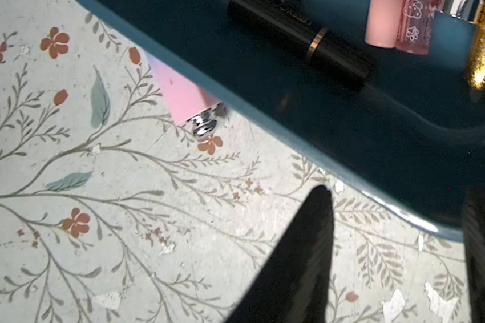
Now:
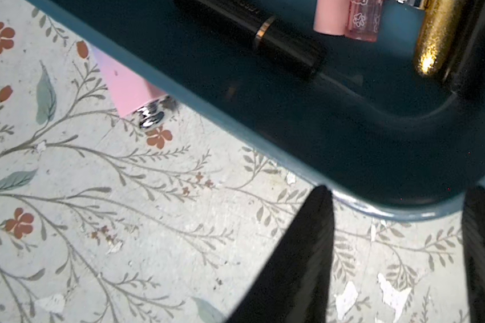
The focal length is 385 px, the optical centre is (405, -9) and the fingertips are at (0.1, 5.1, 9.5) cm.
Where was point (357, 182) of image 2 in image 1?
[407, 194]
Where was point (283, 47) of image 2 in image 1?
[336, 58]
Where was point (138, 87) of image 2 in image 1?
[193, 95]
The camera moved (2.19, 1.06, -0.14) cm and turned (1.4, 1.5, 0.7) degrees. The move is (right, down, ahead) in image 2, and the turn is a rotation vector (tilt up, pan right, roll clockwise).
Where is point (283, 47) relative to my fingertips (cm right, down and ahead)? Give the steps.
Match in image 1: (336, 58)
Lens distortion: small
With the camera's turn undone = (336, 58) rotated by (-1.4, -1.5, -0.7) degrees = (326, 69)
Parallax in x = 326 - 283 = 43 px
Pixels from centre = 326 - 405 = -79 px
Depth = (focal length * move right - pixels from centre * move ahead) / parallax = (385 * 2.19 - (-79) * (-0.14)) / 43 = (843.15 - 11.06) / 43 = 832.09 / 43 = 19.4 cm
Right of the camera: about -6.1 cm
Down from the camera: about 2.6 cm
Offset = (right, down, depth) - fingertips = (-6.1, 2.6, 19.4) - (0.1, 5.1, 9.5) = (-6.2, -2.5, 9.9) cm
Between the fingers? no
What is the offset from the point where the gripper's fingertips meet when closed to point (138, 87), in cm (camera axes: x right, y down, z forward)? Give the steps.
Match in image 1: (193, 95)
Lens distortion: small
With the camera's turn undone = (193, 95) rotated by (-1.4, -1.5, -0.7) degrees = (179, 110)
Parallax in x = 179 - 138 = 41 px
Pixels from centre = 179 - 405 = -226 px
Depth = (focal length * move right - pixels from centre * move ahead) / parallax = (385 * 2.19 - (-226) * (-0.14)) / 41 = (843.15 - 31.64) / 41 = 811.51 / 41 = 19.8 cm
Right of the camera: about -13.7 cm
Down from the camera: about 4.6 cm
Offset = (right, down, depth) - fingertips = (-13.7, 4.6, 19.8) - (0.1, 5.1, 9.5) = (-13.8, -0.5, 10.3) cm
Between the fingers? no
